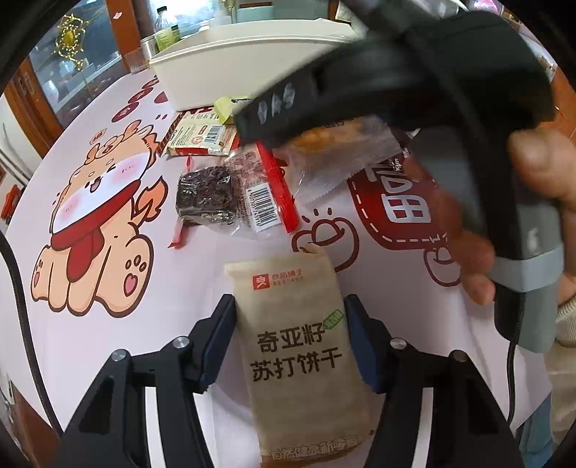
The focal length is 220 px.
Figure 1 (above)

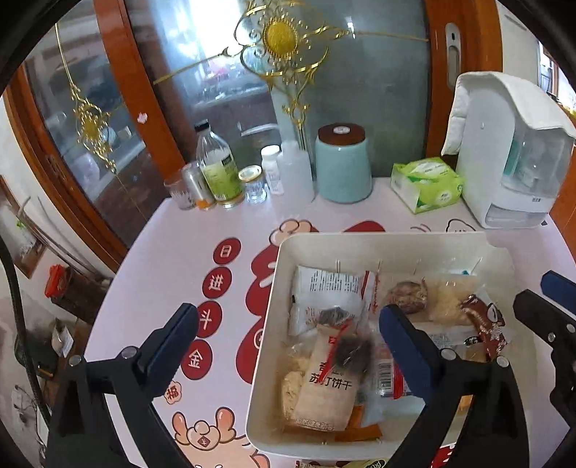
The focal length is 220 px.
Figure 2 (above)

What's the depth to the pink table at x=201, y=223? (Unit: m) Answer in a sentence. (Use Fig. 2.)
The camera sees the pink table at x=201, y=223 at a depth of 0.476 meters.
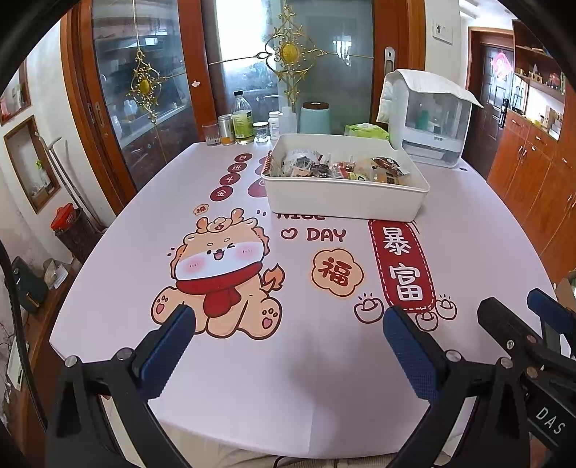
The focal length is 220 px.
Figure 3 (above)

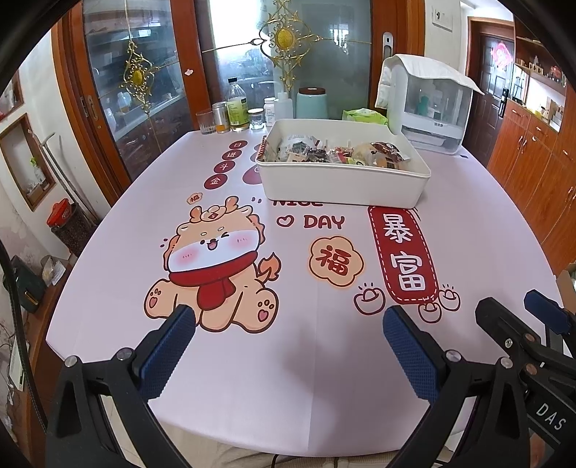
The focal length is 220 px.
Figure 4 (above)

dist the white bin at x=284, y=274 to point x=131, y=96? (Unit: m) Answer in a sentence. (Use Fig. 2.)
The white bin at x=284, y=274 and point x=131, y=96 are 0.536 meters apart.
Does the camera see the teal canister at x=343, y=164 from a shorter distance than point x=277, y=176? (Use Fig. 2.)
yes
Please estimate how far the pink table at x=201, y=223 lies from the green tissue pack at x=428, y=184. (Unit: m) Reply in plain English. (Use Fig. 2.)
Straight-line distance, the pink table at x=201, y=223 to the green tissue pack at x=428, y=184: 0.473 meters.
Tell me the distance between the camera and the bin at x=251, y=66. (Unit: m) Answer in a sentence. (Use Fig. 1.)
The estimated depth of the bin at x=251, y=66 from the camera is 0.190 meters.
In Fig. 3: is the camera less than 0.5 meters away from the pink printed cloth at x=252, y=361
yes
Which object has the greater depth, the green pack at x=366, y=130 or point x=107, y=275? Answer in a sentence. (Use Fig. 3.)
Measured from the camera, the farther of the green pack at x=366, y=130 and point x=107, y=275 is the green pack at x=366, y=130.
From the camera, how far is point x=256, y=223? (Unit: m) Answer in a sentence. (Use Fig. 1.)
Seen from the camera, point x=256, y=223 lies at a depth of 0.150 meters.
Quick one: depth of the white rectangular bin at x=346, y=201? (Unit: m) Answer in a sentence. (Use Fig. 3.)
Along the camera's viewing axis, the white rectangular bin at x=346, y=201 is 0.390 meters out.
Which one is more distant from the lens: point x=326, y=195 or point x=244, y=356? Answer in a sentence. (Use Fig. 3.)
Between point x=326, y=195 and point x=244, y=356, the greater distance from the camera belongs to point x=326, y=195.
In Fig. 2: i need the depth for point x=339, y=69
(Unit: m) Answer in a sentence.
Looking through the camera, point x=339, y=69 is about 0.344 meters away.
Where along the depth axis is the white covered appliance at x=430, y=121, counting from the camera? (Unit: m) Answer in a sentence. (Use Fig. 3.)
The camera sees the white covered appliance at x=430, y=121 at a depth of 0.523 meters.
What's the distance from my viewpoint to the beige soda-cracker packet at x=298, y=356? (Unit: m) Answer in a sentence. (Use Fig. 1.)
The depth of the beige soda-cracker packet at x=298, y=356 is 0.098 meters.
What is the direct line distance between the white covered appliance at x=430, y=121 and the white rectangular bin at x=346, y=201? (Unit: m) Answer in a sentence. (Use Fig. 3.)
The white covered appliance at x=430, y=121 and the white rectangular bin at x=346, y=201 sit about 0.463 meters from each other.
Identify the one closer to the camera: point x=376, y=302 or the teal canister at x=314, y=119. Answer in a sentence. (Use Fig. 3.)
Looking at point x=376, y=302 and the teal canister at x=314, y=119, the camera sits closer to point x=376, y=302.
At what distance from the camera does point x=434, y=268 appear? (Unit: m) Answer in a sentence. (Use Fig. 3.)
Seen from the camera, point x=434, y=268 lies at a depth of 0.322 meters.
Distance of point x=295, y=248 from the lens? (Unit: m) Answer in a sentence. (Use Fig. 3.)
Point x=295, y=248 is at a depth of 0.375 meters.
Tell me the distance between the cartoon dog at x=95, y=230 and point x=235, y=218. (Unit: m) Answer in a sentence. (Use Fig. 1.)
The segment joining the cartoon dog at x=95, y=230 and point x=235, y=218 has a length of 0.144 meters.
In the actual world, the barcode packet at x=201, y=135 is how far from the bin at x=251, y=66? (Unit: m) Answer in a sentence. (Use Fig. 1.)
The distance of the barcode packet at x=201, y=135 from the bin at x=251, y=66 is about 0.099 meters.
